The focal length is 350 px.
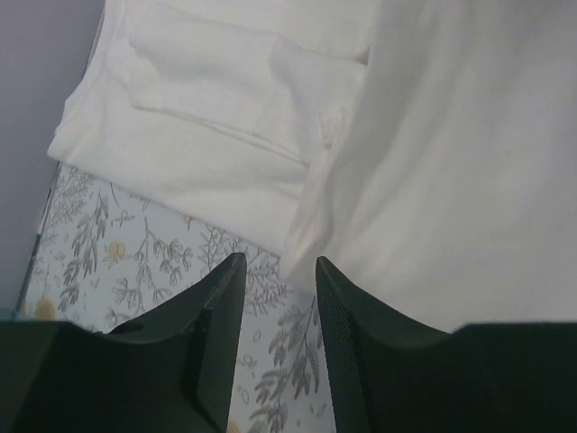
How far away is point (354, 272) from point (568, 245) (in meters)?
0.099

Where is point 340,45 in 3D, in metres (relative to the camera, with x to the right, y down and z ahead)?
(0.034, -0.101, 0.205)

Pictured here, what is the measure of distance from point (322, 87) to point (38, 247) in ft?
0.998

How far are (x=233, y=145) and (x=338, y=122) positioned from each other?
0.243ft

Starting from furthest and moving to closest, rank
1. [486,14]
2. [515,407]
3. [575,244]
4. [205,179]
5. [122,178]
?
1. [122,178]
2. [205,179]
3. [486,14]
4. [575,244]
5. [515,407]

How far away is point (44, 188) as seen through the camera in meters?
0.334

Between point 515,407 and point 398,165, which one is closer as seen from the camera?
point 515,407

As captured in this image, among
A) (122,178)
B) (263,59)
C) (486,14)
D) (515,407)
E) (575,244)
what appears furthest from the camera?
(122,178)

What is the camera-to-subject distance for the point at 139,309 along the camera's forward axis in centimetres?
26.6

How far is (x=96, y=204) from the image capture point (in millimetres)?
296

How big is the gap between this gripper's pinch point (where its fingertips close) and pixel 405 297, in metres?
0.080

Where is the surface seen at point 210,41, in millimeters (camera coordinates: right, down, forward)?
(-47, -118, 233)

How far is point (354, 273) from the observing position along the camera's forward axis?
199mm

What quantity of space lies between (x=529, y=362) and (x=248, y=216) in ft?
0.664

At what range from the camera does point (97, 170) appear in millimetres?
285

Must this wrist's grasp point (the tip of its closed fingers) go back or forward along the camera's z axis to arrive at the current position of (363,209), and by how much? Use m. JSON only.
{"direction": "forward", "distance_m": 0.050}

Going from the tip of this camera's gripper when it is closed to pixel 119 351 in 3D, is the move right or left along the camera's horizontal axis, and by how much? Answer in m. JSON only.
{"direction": "left", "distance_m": 0.018}

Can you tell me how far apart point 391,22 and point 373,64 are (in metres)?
0.039

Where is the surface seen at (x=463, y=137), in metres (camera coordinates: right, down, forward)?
(0.093, -0.042, 0.180)

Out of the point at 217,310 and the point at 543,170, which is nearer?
the point at 217,310

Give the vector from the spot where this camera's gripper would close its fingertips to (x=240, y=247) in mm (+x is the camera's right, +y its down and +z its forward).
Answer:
(-26, 0, 84)

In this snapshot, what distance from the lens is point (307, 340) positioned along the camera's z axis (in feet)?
0.685

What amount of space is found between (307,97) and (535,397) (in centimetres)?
17.9

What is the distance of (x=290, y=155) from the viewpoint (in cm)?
20.2

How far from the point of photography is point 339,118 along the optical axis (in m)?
0.183

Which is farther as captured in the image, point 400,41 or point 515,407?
point 400,41

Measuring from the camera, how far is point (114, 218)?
28.4 centimetres
